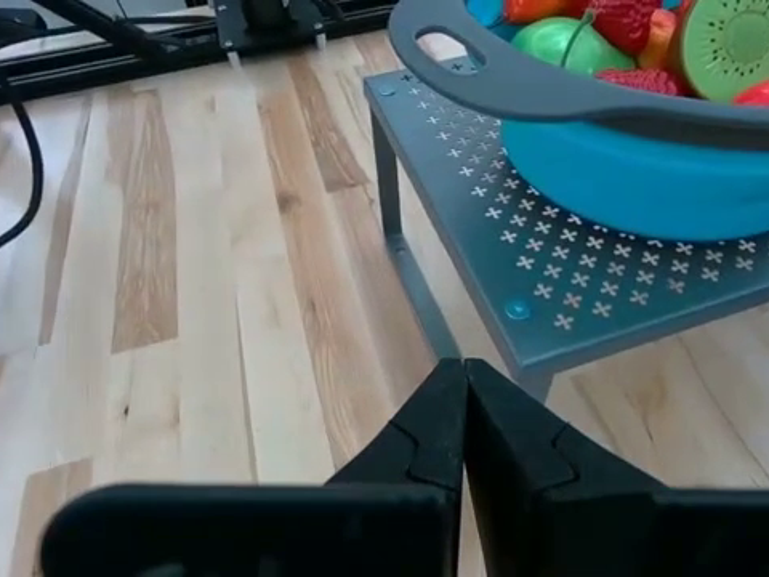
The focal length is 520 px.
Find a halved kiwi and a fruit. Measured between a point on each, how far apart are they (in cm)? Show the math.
Halved kiwi: pixel (745, 37), depth ~ 19.1 cm
Fruit: pixel (561, 40), depth ~ 21.2 cm
Offset in the image plane ~ 6.3 cm
Depth offset = 21.2 - 19.1 = 2.1 cm
Straight-line distance = sqrt(offset in the image plane**2 + depth offset**2) = sqrt(6.3**2 + 2.1**2) = 6.6 cm
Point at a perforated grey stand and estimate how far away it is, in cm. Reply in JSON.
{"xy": [582, 289], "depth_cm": 20.3}
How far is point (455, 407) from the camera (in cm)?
8.0
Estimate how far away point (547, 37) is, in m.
0.214
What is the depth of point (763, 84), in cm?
17.8
